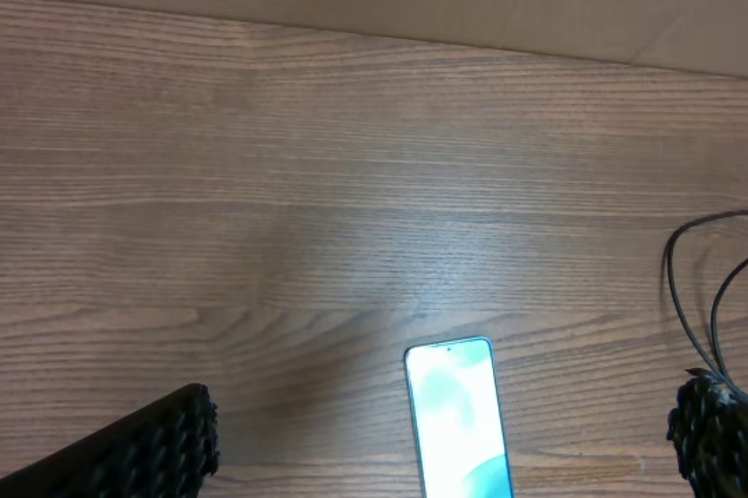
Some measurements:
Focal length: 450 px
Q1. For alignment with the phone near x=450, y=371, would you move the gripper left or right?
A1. Right.

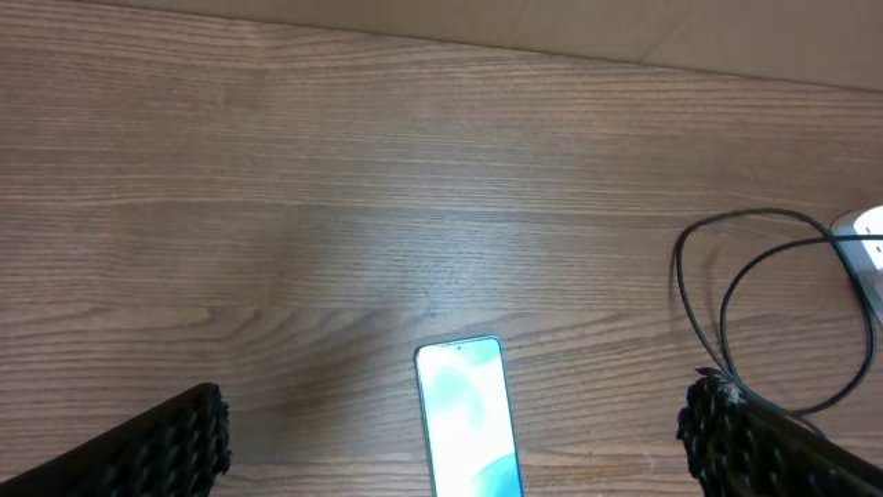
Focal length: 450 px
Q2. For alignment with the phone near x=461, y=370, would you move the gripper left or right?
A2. Right.

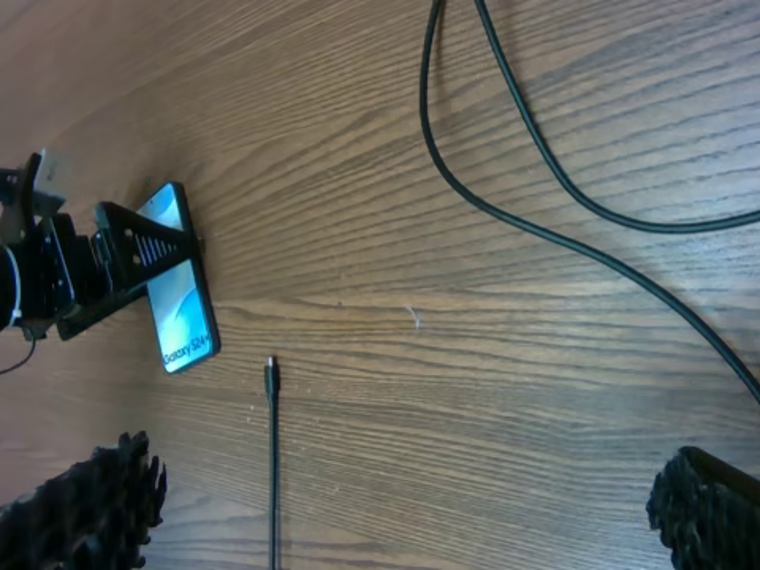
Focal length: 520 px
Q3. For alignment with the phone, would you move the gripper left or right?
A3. Left.

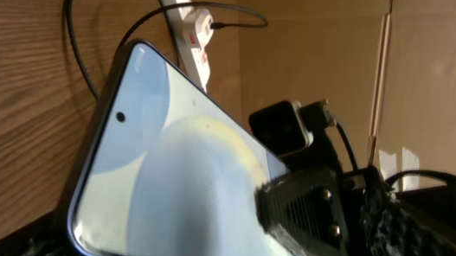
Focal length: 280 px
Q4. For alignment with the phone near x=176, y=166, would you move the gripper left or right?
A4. Left.

